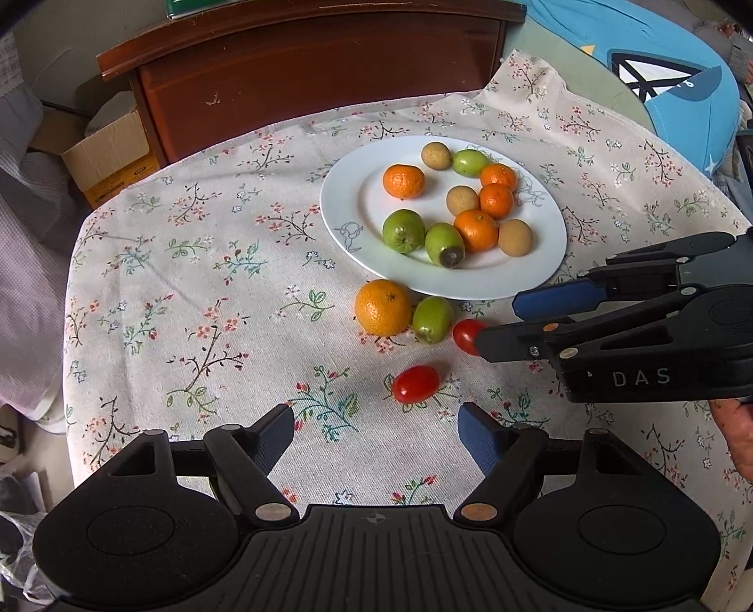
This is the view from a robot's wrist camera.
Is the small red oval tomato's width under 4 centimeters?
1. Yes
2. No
1
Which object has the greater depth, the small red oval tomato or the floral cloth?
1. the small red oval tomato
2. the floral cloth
2
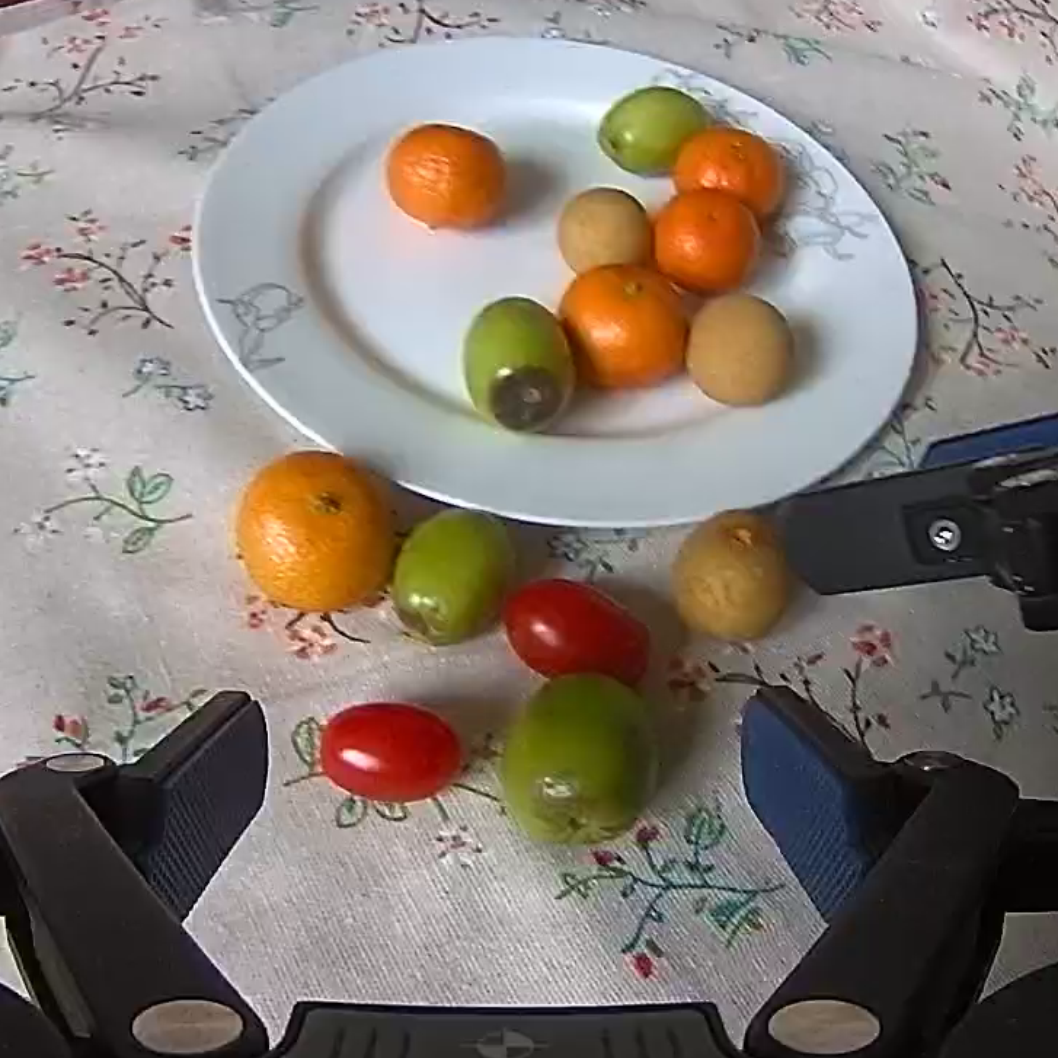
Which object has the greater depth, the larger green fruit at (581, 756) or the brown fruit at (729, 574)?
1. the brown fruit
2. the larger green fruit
1
